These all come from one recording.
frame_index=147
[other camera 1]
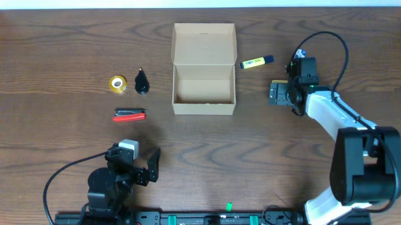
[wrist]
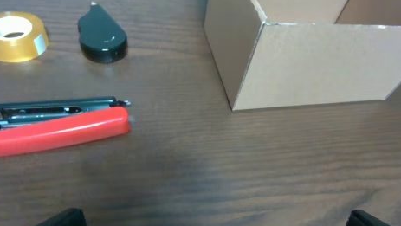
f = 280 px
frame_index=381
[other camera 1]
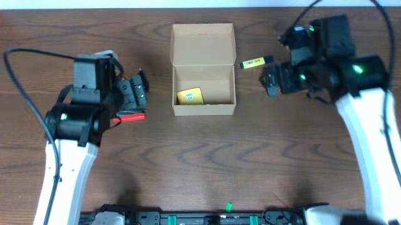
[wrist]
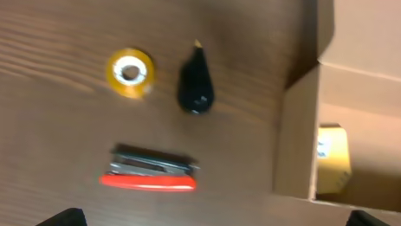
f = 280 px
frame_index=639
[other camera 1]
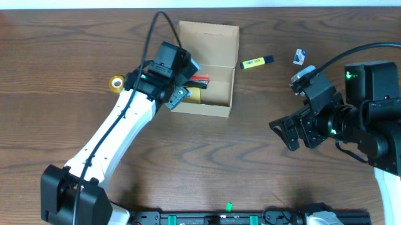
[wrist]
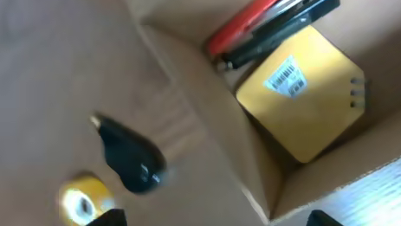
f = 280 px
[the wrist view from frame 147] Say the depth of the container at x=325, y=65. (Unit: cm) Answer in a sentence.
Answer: It's roughly 24.3cm from the lens.
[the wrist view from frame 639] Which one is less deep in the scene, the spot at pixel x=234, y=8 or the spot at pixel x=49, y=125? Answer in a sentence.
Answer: The spot at pixel x=234, y=8 sits closer.
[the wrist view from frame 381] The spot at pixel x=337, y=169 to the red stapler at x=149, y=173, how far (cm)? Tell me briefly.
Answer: About 22.8cm, straight-line.
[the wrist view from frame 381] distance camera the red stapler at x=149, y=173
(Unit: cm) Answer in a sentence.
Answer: I'd say 31.6cm.
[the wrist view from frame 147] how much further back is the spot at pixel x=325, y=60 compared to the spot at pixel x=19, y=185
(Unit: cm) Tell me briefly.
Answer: About 3.4cm.
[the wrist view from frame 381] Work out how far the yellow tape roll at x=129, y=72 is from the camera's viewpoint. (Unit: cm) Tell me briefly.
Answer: Estimated at 35.4cm.
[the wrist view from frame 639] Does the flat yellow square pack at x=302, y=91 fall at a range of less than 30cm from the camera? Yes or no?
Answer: yes
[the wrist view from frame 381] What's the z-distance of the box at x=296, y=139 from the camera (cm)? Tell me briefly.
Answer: Looks like 29.9cm.
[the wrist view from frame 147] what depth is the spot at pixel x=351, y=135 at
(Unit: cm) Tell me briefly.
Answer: Approximately 27.9cm.
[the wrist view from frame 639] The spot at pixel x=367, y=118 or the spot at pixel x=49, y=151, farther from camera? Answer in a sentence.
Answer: The spot at pixel x=49, y=151 is deeper.
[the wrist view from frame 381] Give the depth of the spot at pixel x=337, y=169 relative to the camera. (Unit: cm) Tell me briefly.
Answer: Maybe 33.8cm.
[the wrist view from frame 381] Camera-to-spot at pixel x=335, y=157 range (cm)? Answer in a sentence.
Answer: I'd say 34.1cm.
